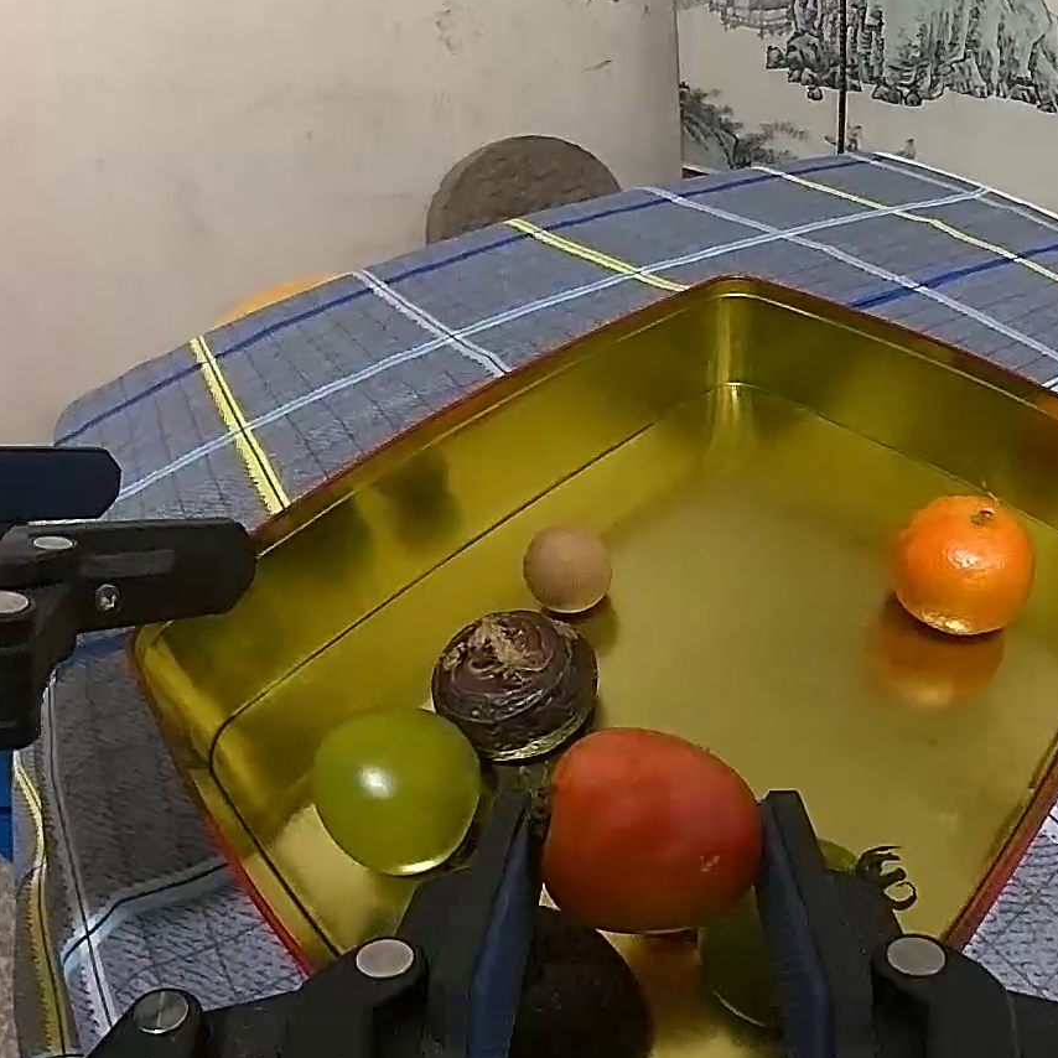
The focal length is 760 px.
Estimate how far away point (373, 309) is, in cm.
38.0
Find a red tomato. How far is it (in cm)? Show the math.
Position in the image: (653, 829)
Edge pixels: (550, 819), (759, 849)
Apparent span = √((759 - 550)² + (849 - 819)²) = 211 px
Real span ≈ 3.0 cm
Depth = focal length × real span / apparent span = 760 × 3.0 / 211 = 10.8 cm
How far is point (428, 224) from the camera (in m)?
1.423
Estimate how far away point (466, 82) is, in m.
1.265
